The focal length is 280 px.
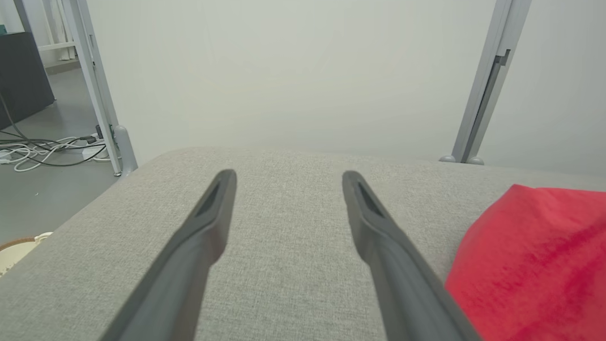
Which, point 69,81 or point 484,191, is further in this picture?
point 69,81

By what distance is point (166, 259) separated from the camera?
0.223 ft

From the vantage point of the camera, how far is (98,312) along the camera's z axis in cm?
20.6

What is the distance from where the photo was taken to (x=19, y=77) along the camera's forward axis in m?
1.36

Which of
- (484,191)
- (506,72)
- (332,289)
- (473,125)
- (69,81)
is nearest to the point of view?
(332,289)

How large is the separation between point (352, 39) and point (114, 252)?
1.916 feet

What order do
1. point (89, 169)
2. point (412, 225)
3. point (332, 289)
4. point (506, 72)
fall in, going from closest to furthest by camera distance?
point (332, 289)
point (412, 225)
point (506, 72)
point (89, 169)

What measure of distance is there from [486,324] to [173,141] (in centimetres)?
85.0

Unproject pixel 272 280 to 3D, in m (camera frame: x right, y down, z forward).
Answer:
(-0.025, 0.091, 0.230)

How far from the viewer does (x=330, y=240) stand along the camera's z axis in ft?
0.88

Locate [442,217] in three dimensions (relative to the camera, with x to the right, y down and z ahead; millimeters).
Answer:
(148, 50, 297)

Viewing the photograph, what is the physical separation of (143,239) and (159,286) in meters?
0.25

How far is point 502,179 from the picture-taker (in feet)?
1.24

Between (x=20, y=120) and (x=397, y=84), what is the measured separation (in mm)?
1898

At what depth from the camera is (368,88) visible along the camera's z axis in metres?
0.65

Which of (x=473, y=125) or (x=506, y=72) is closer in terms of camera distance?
(x=506, y=72)

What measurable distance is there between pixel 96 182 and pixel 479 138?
1236mm

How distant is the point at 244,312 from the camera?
20.7cm

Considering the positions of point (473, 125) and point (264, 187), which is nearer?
point (264, 187)

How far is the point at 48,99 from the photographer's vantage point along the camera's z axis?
154.4 centimetres

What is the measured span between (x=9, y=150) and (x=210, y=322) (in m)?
1.51

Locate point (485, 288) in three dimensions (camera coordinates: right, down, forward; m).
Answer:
(0.125, 0.081, 0.192)

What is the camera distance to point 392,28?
0.58 m
